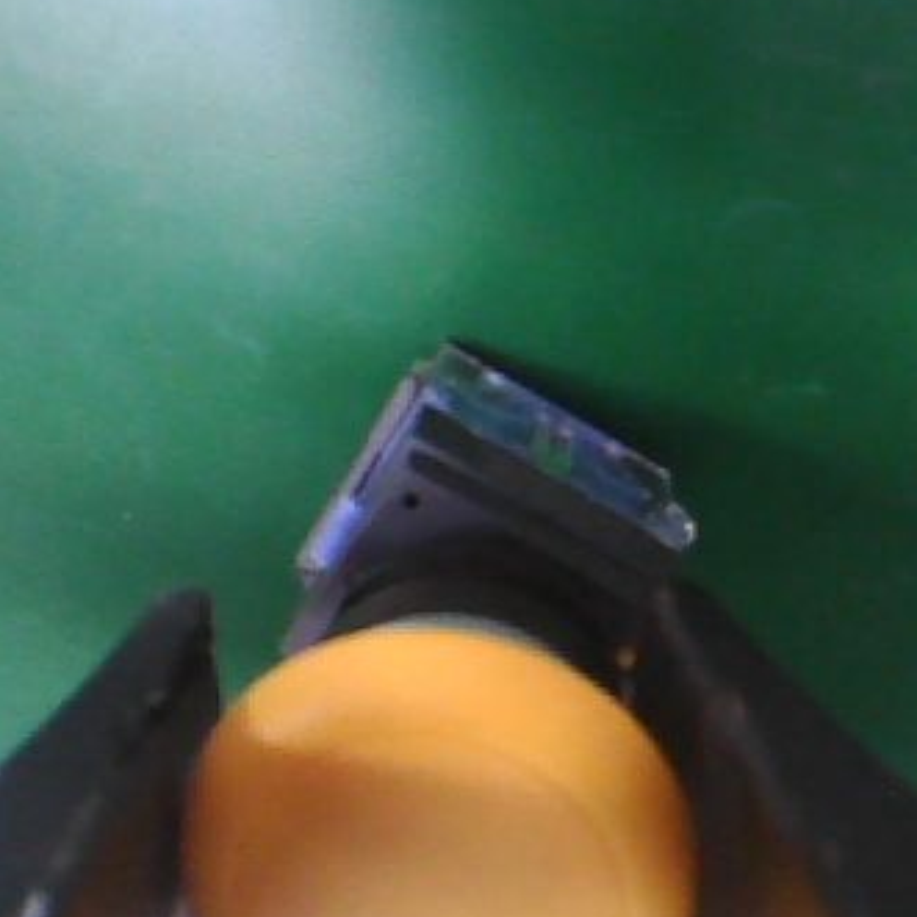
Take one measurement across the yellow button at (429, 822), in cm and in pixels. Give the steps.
True size ≈ 3.4 cm
Edges: (189, 822), (688, 822)
Apparent size = 688 - 189 = 499 px
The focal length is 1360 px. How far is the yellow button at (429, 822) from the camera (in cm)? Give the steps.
Distance from the camera = focal length · true size / apparent size = 1360 · 3.4 / 499 = 9.3 cm
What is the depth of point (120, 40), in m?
0.158
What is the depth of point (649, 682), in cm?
11.0
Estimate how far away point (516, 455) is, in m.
0.133
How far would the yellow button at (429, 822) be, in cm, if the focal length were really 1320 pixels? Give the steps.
Distance from the camera = focal length · true size / apparent size = 1320 · 3.4 / 499 = 9.0 cm
